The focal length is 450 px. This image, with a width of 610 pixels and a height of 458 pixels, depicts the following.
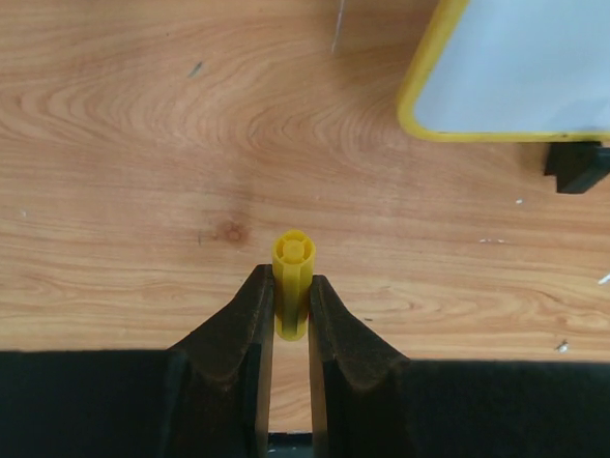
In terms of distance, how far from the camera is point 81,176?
0.646 ft

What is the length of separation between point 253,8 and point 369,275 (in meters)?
0.134

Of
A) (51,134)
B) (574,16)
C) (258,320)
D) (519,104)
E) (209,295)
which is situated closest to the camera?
(258,320)

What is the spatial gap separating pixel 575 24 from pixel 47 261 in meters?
0.225

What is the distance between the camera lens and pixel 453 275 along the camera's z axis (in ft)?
0.761

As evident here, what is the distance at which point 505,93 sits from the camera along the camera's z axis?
155 millimetres

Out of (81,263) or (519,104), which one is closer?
(519,104)

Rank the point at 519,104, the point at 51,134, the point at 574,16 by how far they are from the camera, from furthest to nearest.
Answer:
the point at 51,134
the point at 519,104
the point at 574,16

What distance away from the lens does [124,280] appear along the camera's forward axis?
213 mm

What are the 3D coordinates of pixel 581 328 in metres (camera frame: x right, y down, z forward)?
(0.154, 0.056, 0.251)

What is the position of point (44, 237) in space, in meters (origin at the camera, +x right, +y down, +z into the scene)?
(-0.121, 0.004, 0.203)

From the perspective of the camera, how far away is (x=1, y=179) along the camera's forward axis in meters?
0.193

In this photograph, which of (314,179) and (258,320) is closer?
(258,320)

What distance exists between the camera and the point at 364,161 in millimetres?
210

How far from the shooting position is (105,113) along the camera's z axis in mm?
191

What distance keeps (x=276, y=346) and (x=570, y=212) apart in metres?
0.165

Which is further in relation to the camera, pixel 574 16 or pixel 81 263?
pixel 81 263

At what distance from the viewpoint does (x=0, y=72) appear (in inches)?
7.13

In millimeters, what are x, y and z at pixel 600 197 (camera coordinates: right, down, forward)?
(150, -16, 229)

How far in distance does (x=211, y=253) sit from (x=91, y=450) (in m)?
0.187

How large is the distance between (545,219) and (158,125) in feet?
0.636

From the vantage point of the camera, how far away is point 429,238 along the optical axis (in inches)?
8.85

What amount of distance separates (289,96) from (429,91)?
68 mm
